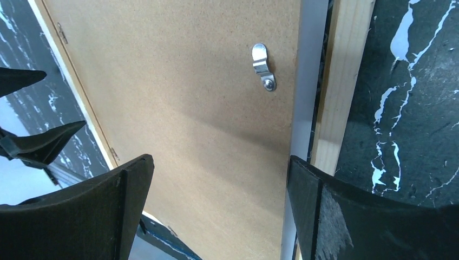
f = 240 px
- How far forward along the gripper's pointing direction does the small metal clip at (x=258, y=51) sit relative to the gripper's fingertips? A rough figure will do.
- 3 cm
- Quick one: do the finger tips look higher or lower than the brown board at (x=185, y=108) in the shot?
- lower
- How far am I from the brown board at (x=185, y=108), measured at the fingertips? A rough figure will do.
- 7 cm
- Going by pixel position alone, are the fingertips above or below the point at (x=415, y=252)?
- above
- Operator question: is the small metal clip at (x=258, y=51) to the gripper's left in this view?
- no
